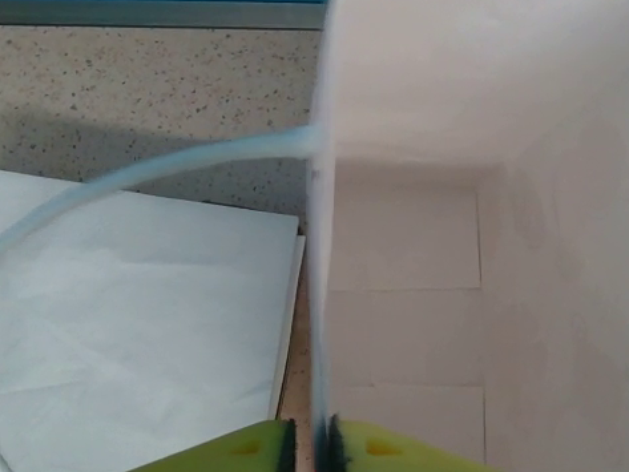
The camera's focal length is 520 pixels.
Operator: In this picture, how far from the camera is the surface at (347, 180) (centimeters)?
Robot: The surface at (347, 180) sits about 33.8 centimeters away.
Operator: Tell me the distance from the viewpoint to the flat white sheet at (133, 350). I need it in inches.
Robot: That's 10.9 inches.
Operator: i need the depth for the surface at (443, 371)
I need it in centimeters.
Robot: The surface at (443, 371) sits about 33.7 centimeters away.
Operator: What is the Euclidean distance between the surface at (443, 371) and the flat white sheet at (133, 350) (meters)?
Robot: Roughly 0.194 meters in a straight line.
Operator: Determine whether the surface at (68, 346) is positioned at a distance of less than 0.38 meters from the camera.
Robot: Yep.
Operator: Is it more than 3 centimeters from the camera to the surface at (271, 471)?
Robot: Yep.
